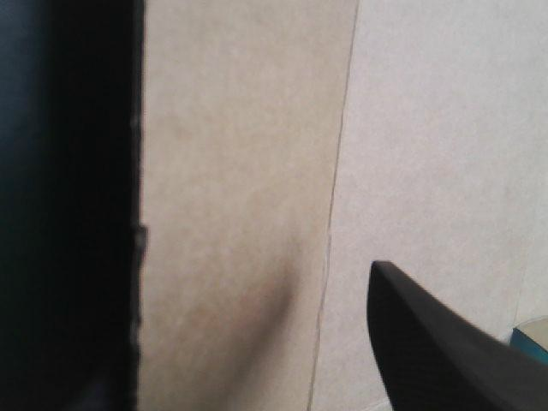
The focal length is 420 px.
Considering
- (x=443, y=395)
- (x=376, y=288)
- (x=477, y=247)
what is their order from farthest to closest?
(x=477, y=247), (x=376, y=288), (x=443, y=395)

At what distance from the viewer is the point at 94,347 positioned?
3.04 inches

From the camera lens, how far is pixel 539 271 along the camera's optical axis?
286 millimetres

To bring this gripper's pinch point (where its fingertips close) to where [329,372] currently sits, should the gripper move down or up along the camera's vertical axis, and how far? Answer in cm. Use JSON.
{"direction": "down", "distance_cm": 4.7}

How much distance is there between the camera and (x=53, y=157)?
0.089m

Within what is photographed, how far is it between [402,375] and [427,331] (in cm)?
2.0

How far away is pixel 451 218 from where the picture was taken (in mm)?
205

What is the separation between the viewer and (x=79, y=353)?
75 millimetres

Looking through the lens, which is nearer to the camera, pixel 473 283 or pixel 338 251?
pixel 338 251

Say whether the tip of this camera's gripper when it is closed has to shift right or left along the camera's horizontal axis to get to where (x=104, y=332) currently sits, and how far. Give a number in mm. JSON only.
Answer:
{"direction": "left", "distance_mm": 34}

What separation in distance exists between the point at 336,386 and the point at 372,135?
0.360 ft

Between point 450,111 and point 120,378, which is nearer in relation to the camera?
point 120,378

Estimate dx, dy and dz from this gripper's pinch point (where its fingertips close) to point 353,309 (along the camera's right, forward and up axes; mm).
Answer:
(33, 59, -21)

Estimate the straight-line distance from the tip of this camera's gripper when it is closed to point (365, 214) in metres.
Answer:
0.062

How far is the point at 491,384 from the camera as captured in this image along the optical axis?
6.3cm

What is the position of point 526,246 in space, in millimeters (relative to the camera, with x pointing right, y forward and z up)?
(157, 262, -38)

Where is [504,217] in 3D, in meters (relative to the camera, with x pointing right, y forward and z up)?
(0.129, 0.236, -0.018)

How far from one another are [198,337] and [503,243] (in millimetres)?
215

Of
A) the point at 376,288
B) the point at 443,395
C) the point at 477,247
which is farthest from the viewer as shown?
the point at 477,247

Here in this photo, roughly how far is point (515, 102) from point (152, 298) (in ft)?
0.679

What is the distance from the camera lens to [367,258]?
0.176 meters

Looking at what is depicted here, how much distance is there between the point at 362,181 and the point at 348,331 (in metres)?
0.067

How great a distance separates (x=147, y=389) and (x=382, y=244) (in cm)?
12.2

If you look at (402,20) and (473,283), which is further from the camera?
(473,283)

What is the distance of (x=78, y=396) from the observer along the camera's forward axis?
2.44 inches

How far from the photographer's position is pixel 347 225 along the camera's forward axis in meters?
0.163

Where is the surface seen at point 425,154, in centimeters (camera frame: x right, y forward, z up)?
(6.6, 18.1, 1.3)
